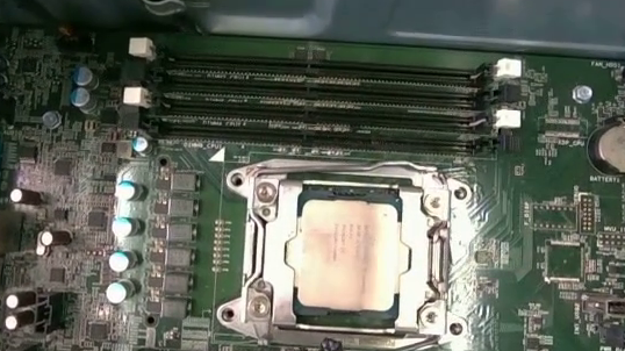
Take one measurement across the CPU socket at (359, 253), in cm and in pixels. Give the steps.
True size ≈ 8.4 cm
Opposite edges: (244, 251), (450, 255)
Size in the image = sqrt((450 - 244)^2 + (255 - 251)^2) = 206 px
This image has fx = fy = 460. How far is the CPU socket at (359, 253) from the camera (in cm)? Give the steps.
Distance = focal length * true size / size in the image = 460 * 8.4 / 206 = 18.8 cm
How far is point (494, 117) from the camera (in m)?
0.184
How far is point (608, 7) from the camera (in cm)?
16.3
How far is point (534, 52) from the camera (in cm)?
20.3
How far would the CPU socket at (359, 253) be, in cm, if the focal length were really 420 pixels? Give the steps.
Distance = focal length * true size / size in the image = 420 * 8.4 / 206 = 17.1 cm
